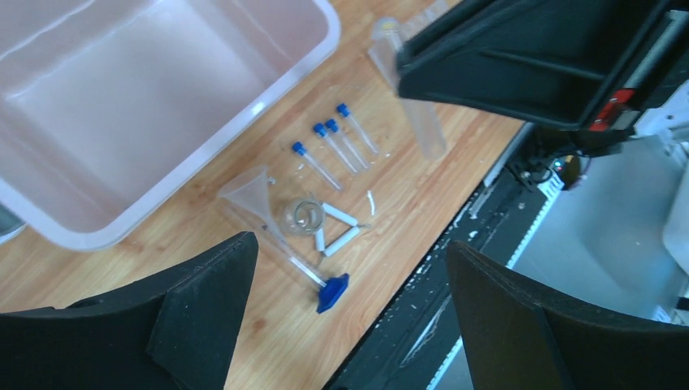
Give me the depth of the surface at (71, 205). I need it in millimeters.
284

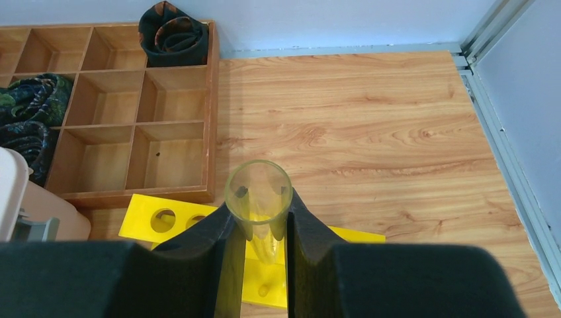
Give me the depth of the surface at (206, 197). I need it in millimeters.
322

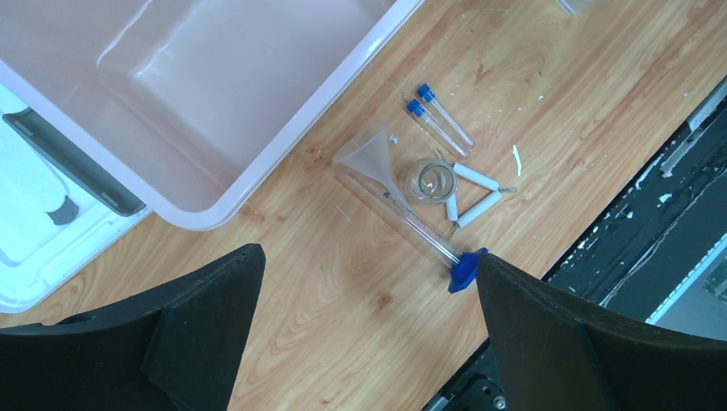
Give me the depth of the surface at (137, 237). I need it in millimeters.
383

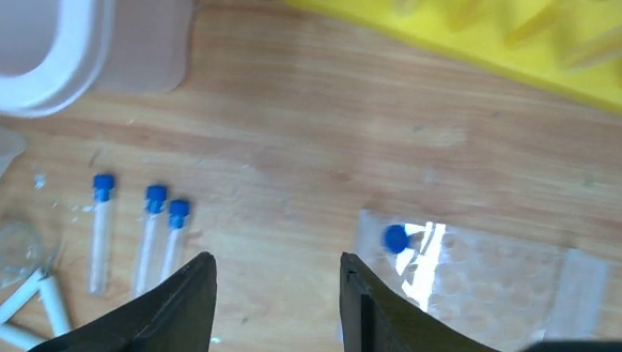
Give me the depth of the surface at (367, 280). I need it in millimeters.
116

